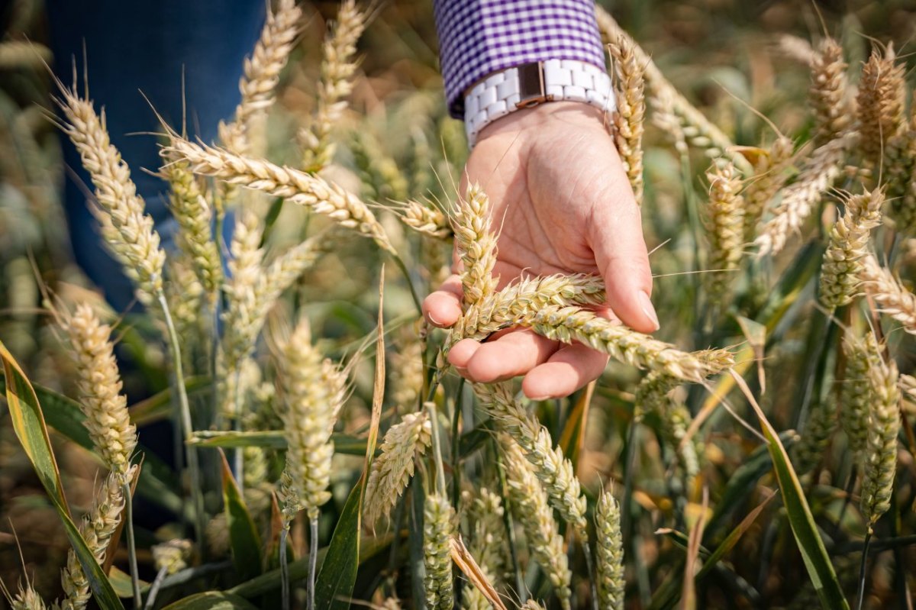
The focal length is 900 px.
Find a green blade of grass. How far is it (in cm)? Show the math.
Position in the image: (800, 514)
Opposite edges: (736, 374), (836, 608)
Size in the image = √((836 − 736)² + (608 − 374)²) = 254 px
Actual size ≈ 10.1 cm
Distance = focal length × actual size ÷ size in the image = 900 × 10.1 ÷ 254 = 35.8 cm
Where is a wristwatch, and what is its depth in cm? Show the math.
Position in the image: (534, 91)
Opposite edges: (464, 105), (609, 76)
Size in the image = √((609 − 464)² + (105 − 76)²) = 148 px
Actual size ≈ 7.4 cm
Distance = focal length × actual size ÷ size in the image = 900 × 7.4 ÷ 148 = 45.0 cm
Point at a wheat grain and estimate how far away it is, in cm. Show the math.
Position in the image: (282, 185)
Opposite edges: (172, 143), (394, 251)
Size in the image = √((394 − 172)² + (251 − 143)²) = 247 px
Actual size ≈ 9.9 cm
Distance = focal length × actual size ÷ size in the image = 900 × 9.9 ÷ 247 = 36.1 cm
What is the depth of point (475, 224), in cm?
34.0
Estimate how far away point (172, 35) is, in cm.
50.5
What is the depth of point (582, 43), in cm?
45.7
